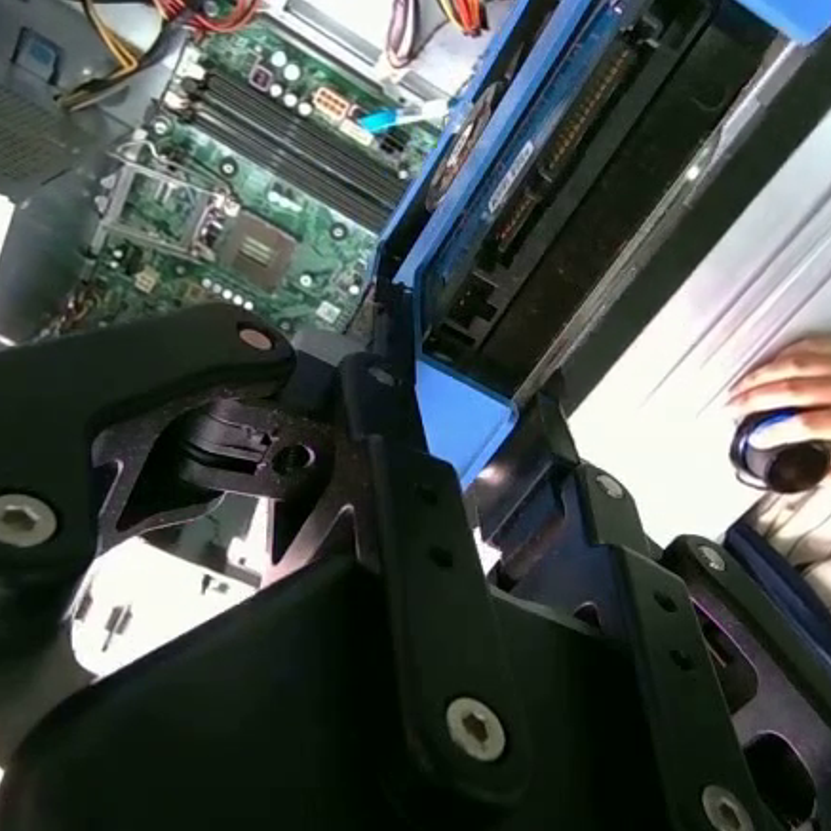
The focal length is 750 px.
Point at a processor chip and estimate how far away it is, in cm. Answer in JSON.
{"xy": [259, 250], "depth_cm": 47.1}
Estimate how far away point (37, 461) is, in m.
0.071
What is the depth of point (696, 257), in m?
0.307
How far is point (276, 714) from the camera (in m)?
0.065
